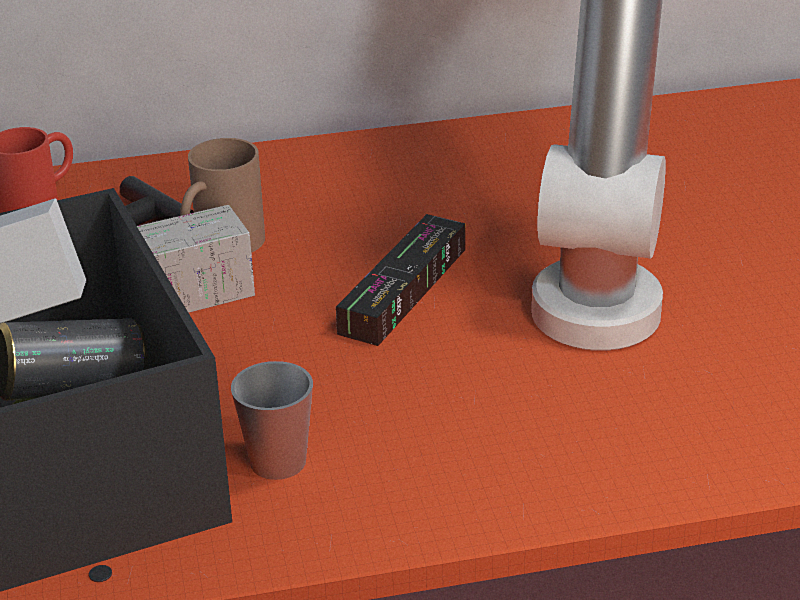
Could you estimate how far the cup seen at (277, 427) is from the camera? [feet] Round it. Answer: 4 ft.
Estimate how far from the lens the box seen at (400, 280) is. [feet] Round it. Answer: 5 ft.
What distance separates the spot at (533, 324) from the camera? [feet] Round it. Answer: 5 ft.
ok so the spot at (104, 265) and the mug seen at (29, 167), which one is further away from the camera in this shot Answer: The mug seen at (29, 167).
Distance of the spot at (396, 253) from camera < 9 ft? Answer: Yep.
Find the distance between the spot at (618, 594) and the camera. [feet] Round it. Answer: 8 ft.
How far back from the lens is the spot at (382, 292)? [feet] Round it. Answer: 5 ft.
